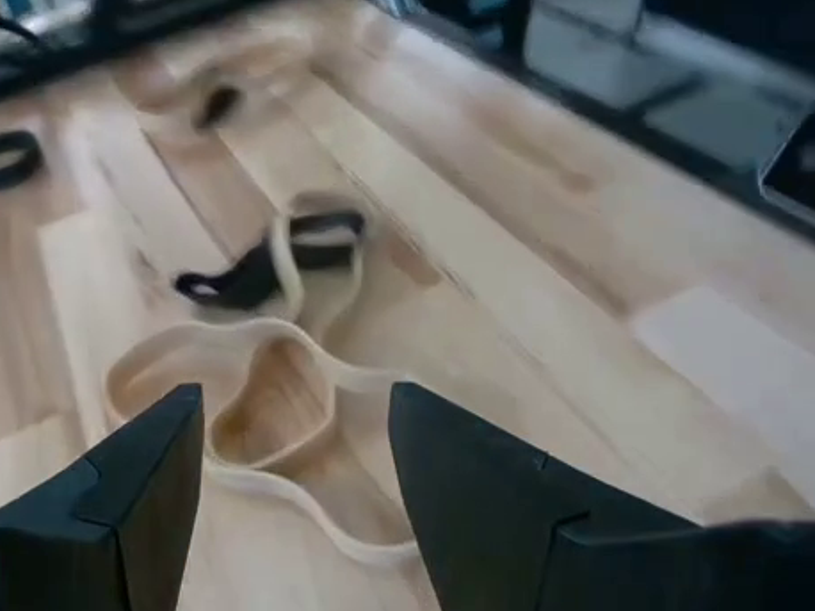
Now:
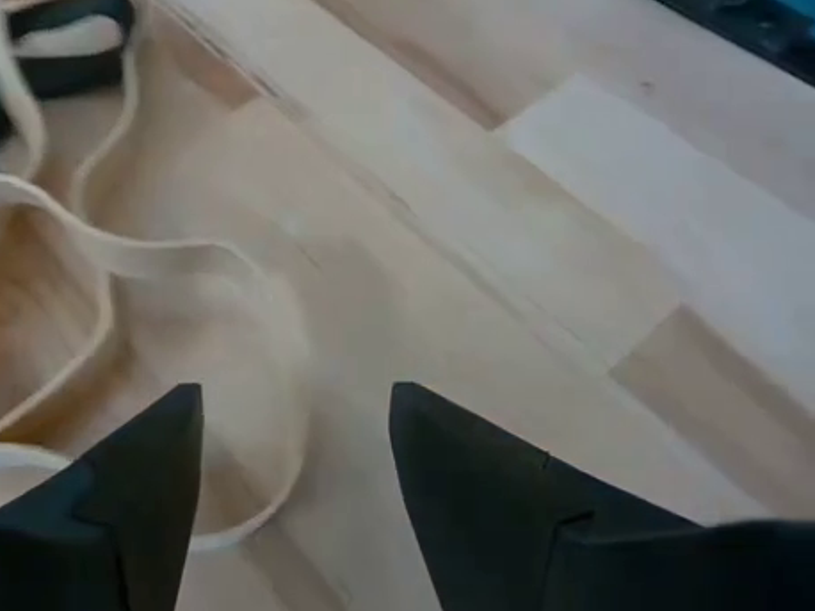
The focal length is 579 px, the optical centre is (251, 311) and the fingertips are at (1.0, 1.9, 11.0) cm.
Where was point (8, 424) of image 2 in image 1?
[263, 465]
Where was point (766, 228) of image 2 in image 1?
out of view
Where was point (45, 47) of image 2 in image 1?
[308, 240]
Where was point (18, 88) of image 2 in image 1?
[289, 264]
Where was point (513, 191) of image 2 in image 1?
[631, 367]
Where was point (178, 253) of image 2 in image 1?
[380, 378]
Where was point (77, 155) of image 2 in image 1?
[320, 309]
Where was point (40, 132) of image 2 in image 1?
[298, 292]
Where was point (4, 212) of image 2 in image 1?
[272, 341]
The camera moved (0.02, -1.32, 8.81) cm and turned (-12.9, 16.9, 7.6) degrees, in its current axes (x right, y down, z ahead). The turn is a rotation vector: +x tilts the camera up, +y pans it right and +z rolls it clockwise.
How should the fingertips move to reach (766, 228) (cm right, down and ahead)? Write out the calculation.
In image 1: out of view, so can't triangulate
Estimated depth: about 15.7 cm
Right of the camera: about 14.2 cm
Down from the camera: about -2.3 cm
Offset = (right, down, depth) - fingertips = (14.2, -2.3, 15.7) - (1.0, 1.9, 11.0) = (13.2, -4.2, 4.7) cm
Would the fingertips close on that exact spot? no
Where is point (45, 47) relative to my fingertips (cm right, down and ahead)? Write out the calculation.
In image 1: (308, 240)
Lens distortion: small
Corrected for the turn = (308, 240) rotated by (12.9, -16.9, -7.6) degrees = (114, 103)
Parallax in x = 114 - 45 = 69 px
Pixels from centre = 114 - 251 = -137 px
Depth = (focal length * move right - pixels from centre * move ahead) / parallax = (579 * 0.02 - (-137) * 8.81) / 69 = (11.58 - (-1206.97)) / 69 = 1218.55 / 69 = 17.7 cm
Right of the camera = (x - centre x) * depth / focal length = (45 - 251) * 17.7 / 579 = -6.3 cm
Down from the camera = (y - centre y) * depth / focal length = (47 - 311) * 17.7 / 579 = -8.1 cm
Offset = (right, down, depth) - fingertips = (-6.3, -8.1, 17.7) - (1.0, 1.9, 11.0) = (-7.3, -10.0, 6.7) cm
Would the fingertips close on that exact spot? no
